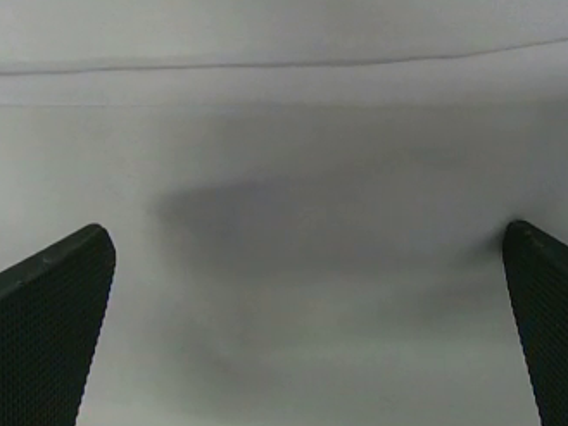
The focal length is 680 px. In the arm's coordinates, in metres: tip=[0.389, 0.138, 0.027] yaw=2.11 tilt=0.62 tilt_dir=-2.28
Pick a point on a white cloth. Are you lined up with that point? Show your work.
White cloth: at (301, 9)
Where the gripper would land if it went straight down: (316, 218)
Offset right in the image ≈ -0.001 m
Offset up in the image ≈ 0.049 m
Image right, in the arm's axes = (cos(yaw), sin(yaw)) = (cos(2.11), sin(2.11)) = (-0.513, 0.858)
Image up, in the arm's axes = (-sin(yaw), cos(yaw)) = (-0.858, -0.513)
Move = offset right × image right + offset up × image up = -0.001 × (-0.513, 0.858) + 0.049 × (-0.858, -0.513) = (-0.042, -0.026) m
Target = tip + move = (0.389, 0.138) + (-0.042, -0.026) = (0.347, 0.112) m
Distance to move = √((-0.042)² + (-0.026)²) = 0.049 m
Lined up (within 0.02 m)? 0.049 ≥ 0.02, so no
